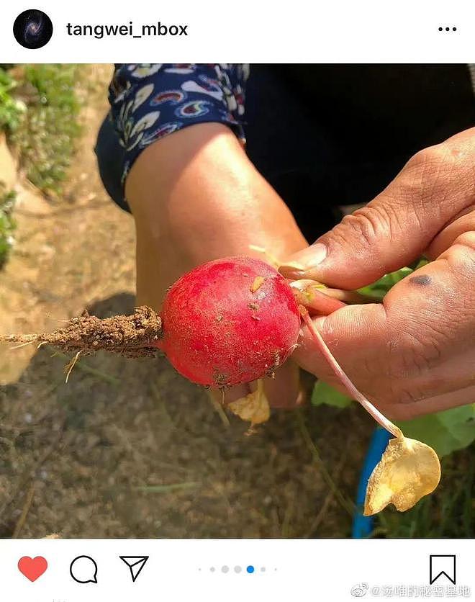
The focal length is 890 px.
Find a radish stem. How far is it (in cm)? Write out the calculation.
Position in the image: (346, 379)
Endpoints: (300, 307), (398, 438)
Apparent span = √((398 − 300)² + (438 − 307)²) = 164 px
Actual span ≈ 5.0 cm
Depth = focal length × actual span / apparent span = 890 × 5.0 / 164 = 27.1 cm
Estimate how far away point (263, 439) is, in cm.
40.6
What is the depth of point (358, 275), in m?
0.283
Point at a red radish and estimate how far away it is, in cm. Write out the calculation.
Position in the image: (229, 322)
Endpoints: (160, 346), (293, 297)
Apparent span = √((293 − 160)² + (346 − 297)²) = 142 px
Actual span ≈ 4.2 cm
Depth = focal length × actual span / apparent span = 890 × 4.2 / 142 = 26.3 cm
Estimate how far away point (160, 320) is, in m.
0.267
